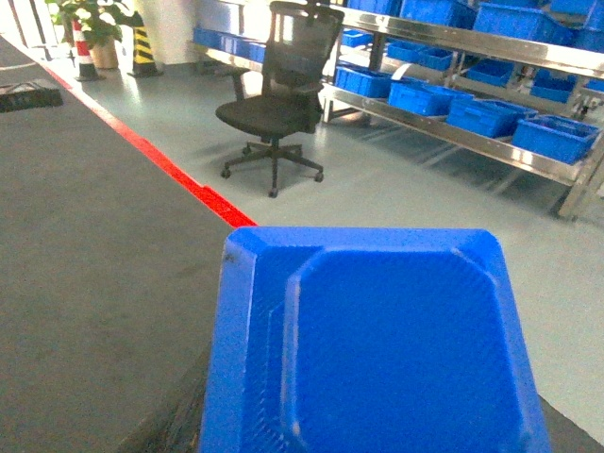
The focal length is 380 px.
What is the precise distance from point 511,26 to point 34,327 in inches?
100.44

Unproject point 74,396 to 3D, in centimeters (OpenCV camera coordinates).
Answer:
(-22.0, 15.1, 35.4)

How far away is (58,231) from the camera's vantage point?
56.0 centimetres

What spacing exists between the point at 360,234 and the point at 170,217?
596 mm

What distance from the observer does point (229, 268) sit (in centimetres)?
6.9

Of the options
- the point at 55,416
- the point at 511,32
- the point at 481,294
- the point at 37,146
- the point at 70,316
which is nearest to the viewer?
the point at 481,294

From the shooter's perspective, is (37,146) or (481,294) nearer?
(481,294)

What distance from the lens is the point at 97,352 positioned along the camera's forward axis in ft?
1.298

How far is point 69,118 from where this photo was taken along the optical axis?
0.926 metres

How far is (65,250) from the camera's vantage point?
1.723ft

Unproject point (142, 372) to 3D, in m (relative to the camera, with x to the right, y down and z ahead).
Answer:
(-0.169, 0.138, 0.383)

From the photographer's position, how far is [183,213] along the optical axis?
62.6cm

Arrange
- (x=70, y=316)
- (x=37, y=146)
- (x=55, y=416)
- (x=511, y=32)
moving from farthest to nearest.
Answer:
(x=511, y=32), (x=37, y=146), (x=70, y=316), (x=55, y=416)

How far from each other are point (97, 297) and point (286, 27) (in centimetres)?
224.5

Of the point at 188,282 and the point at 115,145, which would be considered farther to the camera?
the point at 115,145

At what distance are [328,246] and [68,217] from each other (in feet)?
2.134

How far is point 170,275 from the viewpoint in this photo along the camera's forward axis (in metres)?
0.502

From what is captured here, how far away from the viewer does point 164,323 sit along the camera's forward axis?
435 mm

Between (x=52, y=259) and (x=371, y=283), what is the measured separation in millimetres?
569

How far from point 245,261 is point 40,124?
3.457 ft

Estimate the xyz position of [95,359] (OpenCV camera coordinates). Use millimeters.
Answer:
(-220, 127, 389)

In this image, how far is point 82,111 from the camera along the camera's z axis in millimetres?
965
